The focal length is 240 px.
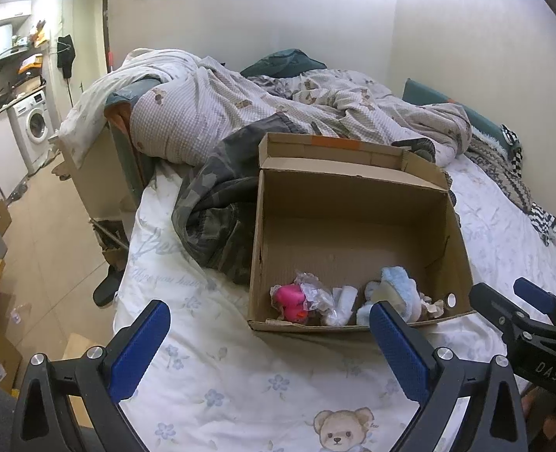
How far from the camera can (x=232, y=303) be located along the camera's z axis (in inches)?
11.89

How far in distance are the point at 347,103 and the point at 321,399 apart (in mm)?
679

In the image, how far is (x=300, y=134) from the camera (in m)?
0.443

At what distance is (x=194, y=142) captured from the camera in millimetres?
458

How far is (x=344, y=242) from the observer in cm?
36.1

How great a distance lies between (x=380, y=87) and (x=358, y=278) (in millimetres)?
1400

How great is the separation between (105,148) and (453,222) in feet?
2.953

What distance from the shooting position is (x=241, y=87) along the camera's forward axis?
794 mm

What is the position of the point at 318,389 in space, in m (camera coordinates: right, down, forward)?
(0.048, 0.188, 0.227)

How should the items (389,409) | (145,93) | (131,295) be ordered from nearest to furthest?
(389,409) → (131,295) → (145,93)

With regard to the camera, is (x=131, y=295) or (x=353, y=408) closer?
(x=353, y=408)

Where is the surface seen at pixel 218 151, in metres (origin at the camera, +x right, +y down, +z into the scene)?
(-0.108, -0.136, 0.413)

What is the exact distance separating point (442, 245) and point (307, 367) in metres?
0.263

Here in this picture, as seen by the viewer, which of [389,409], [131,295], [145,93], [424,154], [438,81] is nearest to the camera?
[389,409]

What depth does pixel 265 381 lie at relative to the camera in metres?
0.231

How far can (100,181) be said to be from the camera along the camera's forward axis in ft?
2.268

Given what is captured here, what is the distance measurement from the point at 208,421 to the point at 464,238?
0.584 m

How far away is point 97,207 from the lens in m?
0.790

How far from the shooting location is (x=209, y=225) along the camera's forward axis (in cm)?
34.6

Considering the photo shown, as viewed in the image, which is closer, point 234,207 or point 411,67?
point 234,207

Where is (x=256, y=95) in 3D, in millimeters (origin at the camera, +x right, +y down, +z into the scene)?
(-75, -471, 772)

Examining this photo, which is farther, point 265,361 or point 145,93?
point 145,93

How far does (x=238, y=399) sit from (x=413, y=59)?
6.619 ft
